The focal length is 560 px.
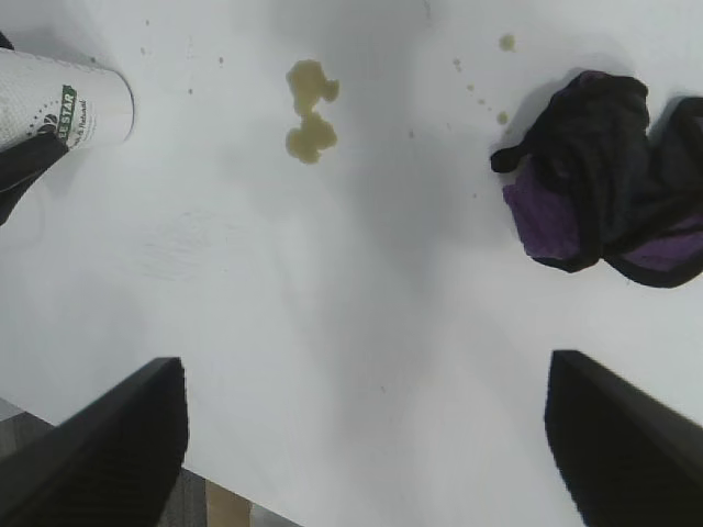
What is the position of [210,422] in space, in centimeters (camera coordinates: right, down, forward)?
(-11.3, 13.4, 44.0)

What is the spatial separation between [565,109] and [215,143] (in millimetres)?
243

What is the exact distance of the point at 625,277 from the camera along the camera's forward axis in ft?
0.916

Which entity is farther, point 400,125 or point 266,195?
point 266,195

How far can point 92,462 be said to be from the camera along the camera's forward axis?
3.26 inches

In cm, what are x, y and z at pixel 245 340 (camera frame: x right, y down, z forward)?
(-8.0, 6.6, 40.8)

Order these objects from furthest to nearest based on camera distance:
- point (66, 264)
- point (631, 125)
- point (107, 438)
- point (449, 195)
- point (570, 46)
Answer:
point (66, 264) → point (449, 195) → point (570, 46) → point (631, 125) → point (107, 438)

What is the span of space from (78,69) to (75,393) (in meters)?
0.296

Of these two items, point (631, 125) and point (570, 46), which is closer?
point (631, 125)

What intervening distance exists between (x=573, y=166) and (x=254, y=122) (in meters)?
0.219

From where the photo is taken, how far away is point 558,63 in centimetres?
27.9

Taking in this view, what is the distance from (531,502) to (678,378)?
0.108 m

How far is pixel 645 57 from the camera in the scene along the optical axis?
0.260 meters

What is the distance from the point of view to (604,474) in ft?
0.321

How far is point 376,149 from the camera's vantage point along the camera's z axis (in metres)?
0.337

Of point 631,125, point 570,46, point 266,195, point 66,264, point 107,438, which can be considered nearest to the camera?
point 107,438

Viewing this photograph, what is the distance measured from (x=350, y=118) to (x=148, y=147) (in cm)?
17.9

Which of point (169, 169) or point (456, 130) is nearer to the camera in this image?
point (456, 130)

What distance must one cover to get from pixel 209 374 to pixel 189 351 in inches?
0.97

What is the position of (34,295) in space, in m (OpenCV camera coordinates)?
(-0.299, 0.042, 0.530)

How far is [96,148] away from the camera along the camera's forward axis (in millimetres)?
461

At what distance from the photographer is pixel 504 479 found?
0.325 meters

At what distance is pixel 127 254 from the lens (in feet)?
1.505
